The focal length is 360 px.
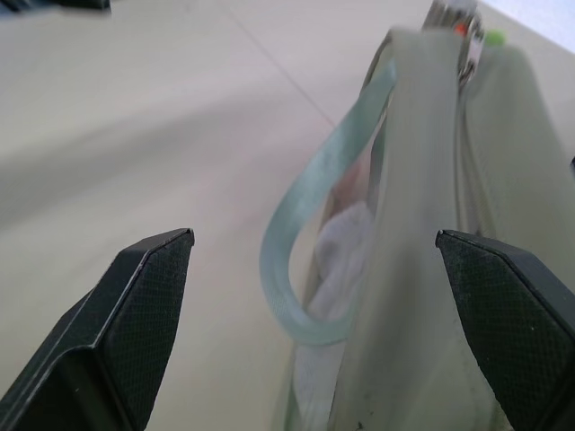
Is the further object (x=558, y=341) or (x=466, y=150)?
(x=466, y=150)

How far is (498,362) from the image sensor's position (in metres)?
0.073

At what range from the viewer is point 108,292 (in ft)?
0.213

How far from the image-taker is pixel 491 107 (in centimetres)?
14.3

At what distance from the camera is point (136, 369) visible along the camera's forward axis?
0.065 meters

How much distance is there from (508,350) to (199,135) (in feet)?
1.106

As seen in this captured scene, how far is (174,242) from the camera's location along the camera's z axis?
0.287 ft

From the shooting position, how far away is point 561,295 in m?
0.063

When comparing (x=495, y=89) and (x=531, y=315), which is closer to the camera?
(x=531, y=315)

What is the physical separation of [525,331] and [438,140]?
0.081 m

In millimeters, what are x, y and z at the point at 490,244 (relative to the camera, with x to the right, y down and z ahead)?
(48, 7, 81)

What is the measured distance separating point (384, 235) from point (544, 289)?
50mm

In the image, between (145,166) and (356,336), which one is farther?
(145,166)

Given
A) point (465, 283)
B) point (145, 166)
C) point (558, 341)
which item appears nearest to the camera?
point (558, 341)

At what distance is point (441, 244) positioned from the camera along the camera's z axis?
0.096m

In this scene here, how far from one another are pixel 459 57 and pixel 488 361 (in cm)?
13.5

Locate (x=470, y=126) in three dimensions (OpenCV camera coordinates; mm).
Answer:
(74, -35, 138)

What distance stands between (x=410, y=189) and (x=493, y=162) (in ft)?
0.123

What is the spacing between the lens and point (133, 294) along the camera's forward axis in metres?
0.066

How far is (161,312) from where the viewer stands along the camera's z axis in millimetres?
76

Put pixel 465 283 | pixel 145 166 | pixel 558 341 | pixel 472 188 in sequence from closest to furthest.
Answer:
1. pixel 558 341
2. pixel 465 283
3. pixel 472 188
4. pixel 145 166

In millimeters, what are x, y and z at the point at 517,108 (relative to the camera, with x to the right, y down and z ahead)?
(96, -43, 143)

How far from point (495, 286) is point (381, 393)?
39 millimetres
